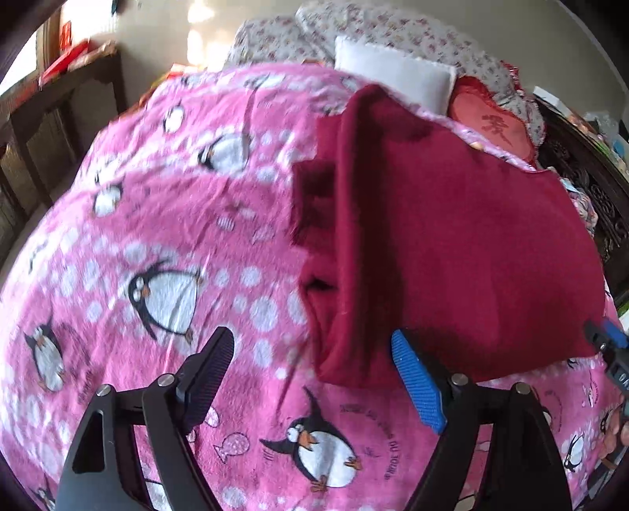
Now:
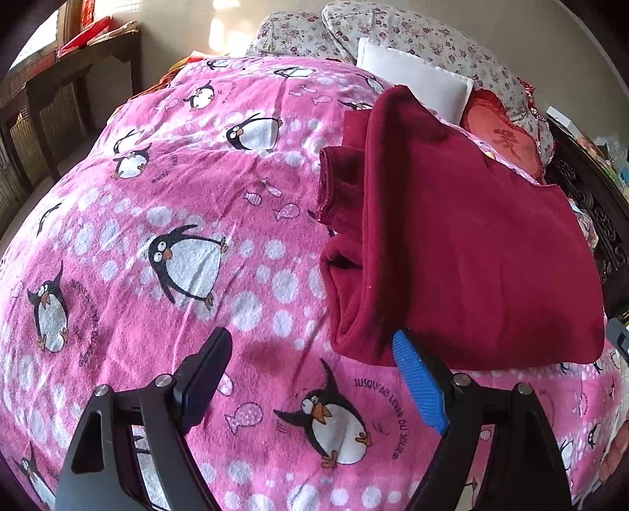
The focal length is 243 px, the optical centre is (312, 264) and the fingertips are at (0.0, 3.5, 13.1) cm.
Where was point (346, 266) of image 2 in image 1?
[325, 287]
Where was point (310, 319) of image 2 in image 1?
[291, 346]
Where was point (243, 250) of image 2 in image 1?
[219, 280]
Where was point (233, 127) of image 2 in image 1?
[204, 148]
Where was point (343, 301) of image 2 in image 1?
[324, 324]
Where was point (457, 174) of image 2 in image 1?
[440, 173]
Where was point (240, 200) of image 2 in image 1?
[213, 227]
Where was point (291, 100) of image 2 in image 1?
[260, 114]
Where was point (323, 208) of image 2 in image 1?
[294, 230]
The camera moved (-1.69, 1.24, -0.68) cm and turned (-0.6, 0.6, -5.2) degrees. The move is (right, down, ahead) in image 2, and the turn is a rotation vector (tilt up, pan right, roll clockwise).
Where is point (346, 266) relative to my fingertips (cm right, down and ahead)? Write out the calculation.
Same point in image 1: (325, 287)
Lens distortion: small
Corrected for the turn = (325, 287) rotated by (0.6, -0.6, 5.2) degrees = (320, 285)
Shift in x = 320 - 346 = -26 px
Pixels from centre = 320 - 312 = 8 px
Depth = (focal length * move right - pixels from centre * move ahead) / shift = (243 * (-1.69) - 8 * (-0.68)) / (-26) = (-410.67 - (-5.44)) / (-26) = -405.23 / (-26) = 15.6 cm
Right of the camera = (x - centre x) * depth / focal length = (346 - 312) * 15.6 / 243 = 2.2 cm
Down from the camera = (y - centre y) * depth / focal length = (266 - 264) * 15.6 / 243 = 0.1 cm
Offset = (right, down, depth) - fingertips = (2.2, 0.1, 15.6) - (0.0, 3.5, 13.1) = (2.2, -3.4, 2.5) cm
Between the fingers? no
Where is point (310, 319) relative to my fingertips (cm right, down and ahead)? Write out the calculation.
Same point in image 1: (291, 346)
Lens distortion: small
Corrected for the turn = (291, 346) rotated by (0.6, -0.6, 5.2) degrees = (281, 341)
Shift in x = 281 - 310 = -29 px
Pixels from centre = 281 - 312 = -31 px
Depth = (focal length * move right - pixels from centre * move ahead) / shift = (243 * (-1.69) - (-31) * (-0.68)) / (-29) = (-410.67 - 21.08) / (-29) = -431.75 / (-29) = 14.9 cm
Right of the camera = (x - centre x) * depth / focal length = (310 - 312) * 14.9 / 243 = -0.1 cm
Down from the camera = (y - centre y) * depth / focal length = (319 - 264) * 14.9 / 243 = 3.4 cm
Offset = (right, down, depth) - fingertips = (-0.1, 3.4, 14.9) - (0.0, 3.5, 13.1) = (-0.1, -0.1, 1.8) cm
Between the fingers? no
